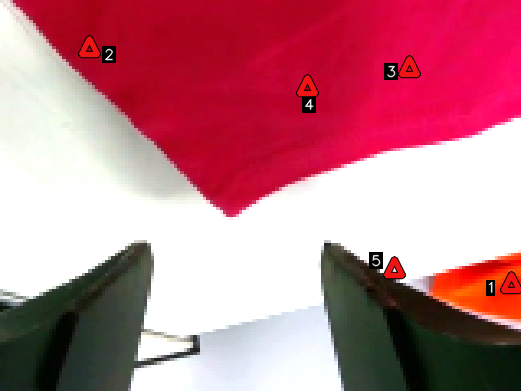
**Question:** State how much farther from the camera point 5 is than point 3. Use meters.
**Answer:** approximately 0.205 m

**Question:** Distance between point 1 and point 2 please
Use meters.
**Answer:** approximately 0.410 m

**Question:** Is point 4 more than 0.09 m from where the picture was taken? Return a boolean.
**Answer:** true

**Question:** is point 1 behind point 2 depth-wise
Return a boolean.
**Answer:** true

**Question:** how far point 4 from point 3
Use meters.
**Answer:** approximately 0.030 m

